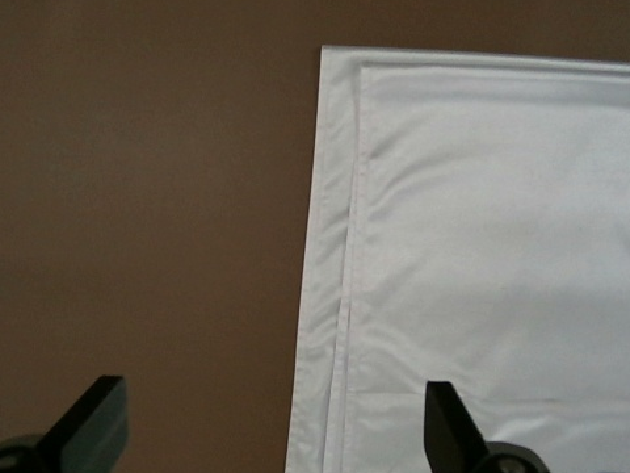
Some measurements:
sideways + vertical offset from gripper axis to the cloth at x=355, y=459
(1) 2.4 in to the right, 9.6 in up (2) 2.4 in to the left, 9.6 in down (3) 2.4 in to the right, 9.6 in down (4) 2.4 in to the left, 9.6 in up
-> 3
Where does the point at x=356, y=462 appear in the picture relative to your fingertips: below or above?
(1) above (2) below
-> 2
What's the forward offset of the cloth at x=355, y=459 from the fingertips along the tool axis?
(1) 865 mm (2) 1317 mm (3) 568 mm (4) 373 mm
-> 4
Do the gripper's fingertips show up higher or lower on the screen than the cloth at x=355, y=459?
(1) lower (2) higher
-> 2
